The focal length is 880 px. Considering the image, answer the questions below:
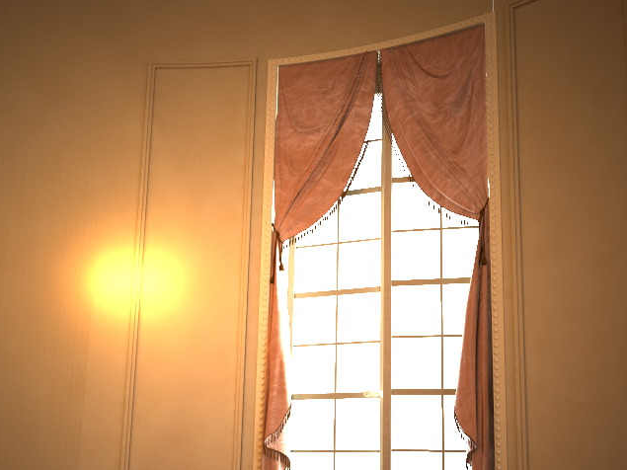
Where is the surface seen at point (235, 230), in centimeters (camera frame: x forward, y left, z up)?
(530, 47, 3)

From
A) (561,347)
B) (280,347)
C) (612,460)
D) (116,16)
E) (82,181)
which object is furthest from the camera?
(116,16)

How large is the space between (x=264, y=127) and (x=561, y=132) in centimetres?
181

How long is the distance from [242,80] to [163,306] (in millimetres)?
1519

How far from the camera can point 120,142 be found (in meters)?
5.51

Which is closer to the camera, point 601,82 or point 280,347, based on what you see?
point 601,82

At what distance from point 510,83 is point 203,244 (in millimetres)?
1985

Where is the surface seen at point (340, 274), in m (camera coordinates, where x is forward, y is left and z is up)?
(5.29, -0.16, -0.24)

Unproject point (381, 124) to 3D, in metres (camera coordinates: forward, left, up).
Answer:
(5.44, -0.41, 0.67)

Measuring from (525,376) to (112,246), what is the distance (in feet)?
8.37

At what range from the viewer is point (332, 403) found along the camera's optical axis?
5068 mm

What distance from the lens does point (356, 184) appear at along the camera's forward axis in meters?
5.41

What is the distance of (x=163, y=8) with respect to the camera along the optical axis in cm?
580

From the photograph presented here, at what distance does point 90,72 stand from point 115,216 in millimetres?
978

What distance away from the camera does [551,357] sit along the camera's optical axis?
169 inches

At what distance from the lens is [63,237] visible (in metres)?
5.29

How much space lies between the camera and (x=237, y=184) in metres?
5.39

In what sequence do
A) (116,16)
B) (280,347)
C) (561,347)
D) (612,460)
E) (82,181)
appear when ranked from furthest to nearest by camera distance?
1. (116,16)
2. (82,181)
3. (280,347)
4. (561,347)
5. (612,460)

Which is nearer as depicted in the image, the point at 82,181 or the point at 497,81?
the point at 497,81

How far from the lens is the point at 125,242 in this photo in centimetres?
532

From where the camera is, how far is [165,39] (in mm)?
5731

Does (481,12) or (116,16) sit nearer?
(481,12)

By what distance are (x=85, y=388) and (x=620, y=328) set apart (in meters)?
2.95
